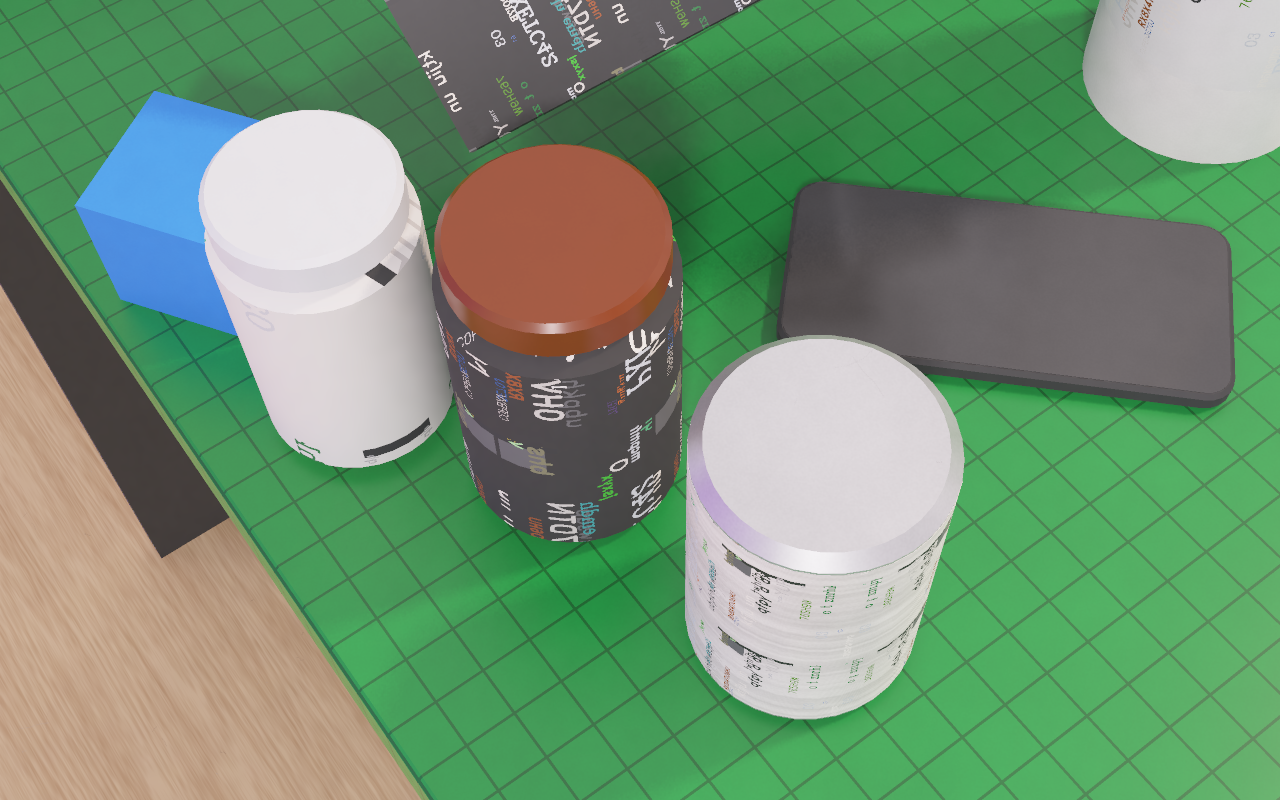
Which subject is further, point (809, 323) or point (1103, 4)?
point (1103, 4)

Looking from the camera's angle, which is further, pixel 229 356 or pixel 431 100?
pixel 431 100

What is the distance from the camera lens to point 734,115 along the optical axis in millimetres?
646

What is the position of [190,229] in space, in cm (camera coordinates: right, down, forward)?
(-15.0, -5.7, 55.2)

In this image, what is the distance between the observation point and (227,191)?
481 mm

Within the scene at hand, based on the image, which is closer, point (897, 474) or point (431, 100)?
point (897, 474)

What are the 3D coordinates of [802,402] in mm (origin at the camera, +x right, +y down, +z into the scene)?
(44, 1, 446)

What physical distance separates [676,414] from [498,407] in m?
0.067

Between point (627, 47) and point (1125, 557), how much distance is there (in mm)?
235

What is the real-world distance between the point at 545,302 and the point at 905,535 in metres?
0.114

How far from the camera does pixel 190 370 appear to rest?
587mm

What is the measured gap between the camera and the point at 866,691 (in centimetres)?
50.3

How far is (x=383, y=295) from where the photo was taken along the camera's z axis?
48.9 centimetres

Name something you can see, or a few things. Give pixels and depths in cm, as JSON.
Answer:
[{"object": "phone", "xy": [1015, 292], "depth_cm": 58.9}, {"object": "jar", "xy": [328, 285], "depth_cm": 47.6}]

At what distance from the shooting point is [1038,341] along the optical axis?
1.895 ft

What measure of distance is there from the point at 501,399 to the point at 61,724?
107.4 cm

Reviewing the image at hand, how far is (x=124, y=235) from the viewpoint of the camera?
0.563m

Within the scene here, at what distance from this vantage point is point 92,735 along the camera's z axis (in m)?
1.403
